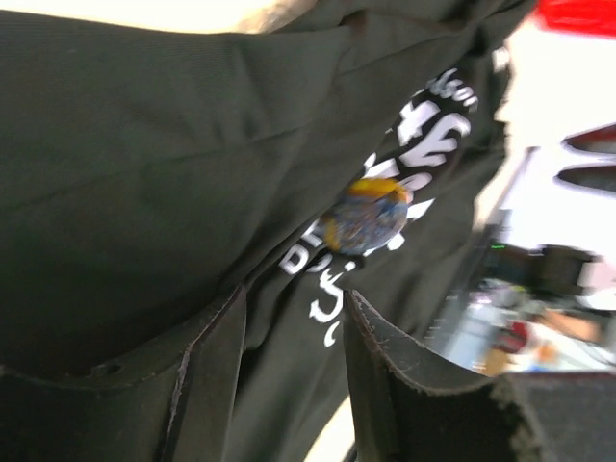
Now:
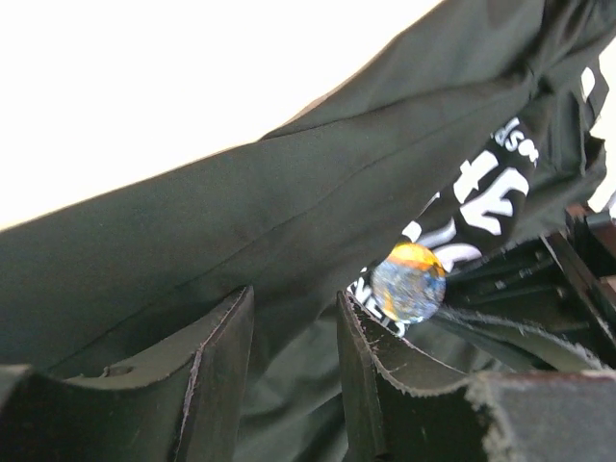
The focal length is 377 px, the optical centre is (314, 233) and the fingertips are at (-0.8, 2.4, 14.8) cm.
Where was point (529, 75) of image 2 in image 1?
[469, 22]
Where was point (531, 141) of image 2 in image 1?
[470, 88]
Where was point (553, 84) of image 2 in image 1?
[487, 38]
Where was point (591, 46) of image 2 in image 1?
[517, 8]
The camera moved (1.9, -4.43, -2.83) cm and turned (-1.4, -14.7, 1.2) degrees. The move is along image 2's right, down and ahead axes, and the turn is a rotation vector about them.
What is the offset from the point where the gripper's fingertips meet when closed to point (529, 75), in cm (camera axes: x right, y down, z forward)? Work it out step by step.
Same point in image 1: (469, 22)
Lens distortion: small
With the camera's turn undone = (469, 22) rotated by (1.4, 14.7, -1.2) degrees = (597, -30)
Shift in y = -30 - 75 = -105 px
Pixels from centre = -30 - 233 = -263 px
Depth = (focal length * move down - pixels from centre * move ahead) / shift = (377 * (-4.43) - (-263) * (-2.83)) / (-105) = (-1670.11 - 744.29) / (-105) = -2414.4 / (-105) = 23.0 cm
Right of the camera: about 13.4 cm
Down from the camera: about -9.8 cm
From the fingertips = (right, down, depth) - fingertips = (13.4, -9.8, 23.0) - (-0.8, 2.4, 14.8) = (14.2, -12.2, 8.2) cm
If I closed now, would that point be between the fingertips? no
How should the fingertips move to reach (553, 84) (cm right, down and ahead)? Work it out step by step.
Same point in image 1: (487, 38)
Lens distortion: small
With the camera's turn undone = (487, 38) rotated by (1.4, 14.7, -1.2) degrees = (622, -15)
Shift in y = -15 - 84 = -99 px
Pixels from centre = -15 - 233 = -248 px
Depth = (focal length * move down - pixels from centre * move ahead) / shift = (377 * (-4.43) - (-248) * (-2.83)) / (-99) = (-1670.11 - 701.84) / (-99) = -2371.95 / (-99) = 24.0 cm
Right of the camera: about 15.5 cm
Down from the camera: about -9.6 cm
From the fingertips = (right, down, depth) - fingertips = (15.5, -9.6, 24.0) - (-0.8, 2.4, 14.8) = (16.3, -12.0, 9.2) cm
If I closed now, would that point be between the fingertips? no
